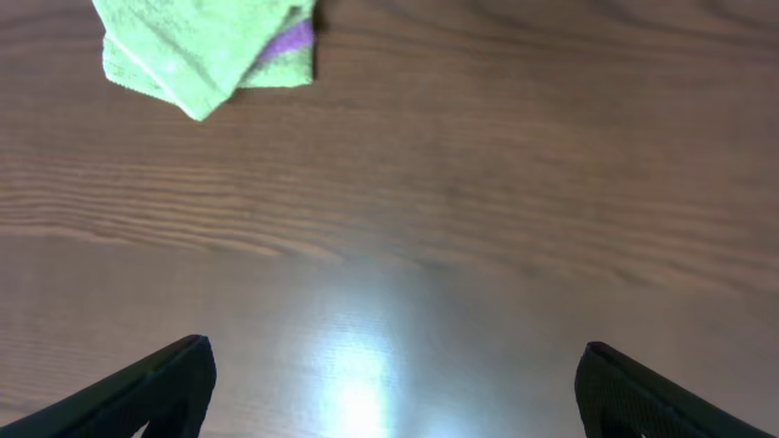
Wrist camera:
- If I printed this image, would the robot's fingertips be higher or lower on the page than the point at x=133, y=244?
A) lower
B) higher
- A)
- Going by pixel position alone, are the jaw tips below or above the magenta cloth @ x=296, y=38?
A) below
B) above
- A)
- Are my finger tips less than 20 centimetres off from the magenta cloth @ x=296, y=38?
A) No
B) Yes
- A)
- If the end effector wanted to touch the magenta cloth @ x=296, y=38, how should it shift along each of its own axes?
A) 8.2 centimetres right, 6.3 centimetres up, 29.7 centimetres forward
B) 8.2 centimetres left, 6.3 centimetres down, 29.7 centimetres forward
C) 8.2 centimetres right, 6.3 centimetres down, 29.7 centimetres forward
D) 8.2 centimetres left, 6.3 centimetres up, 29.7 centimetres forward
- D)
